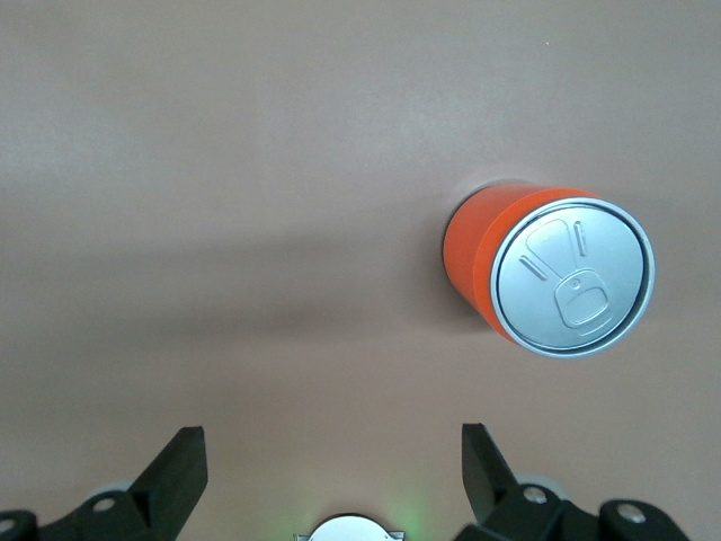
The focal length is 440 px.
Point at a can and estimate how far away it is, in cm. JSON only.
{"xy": [554, 264], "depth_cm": 42.5}
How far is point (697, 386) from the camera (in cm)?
67.7
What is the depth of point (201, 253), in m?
0.63
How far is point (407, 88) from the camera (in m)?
0.58
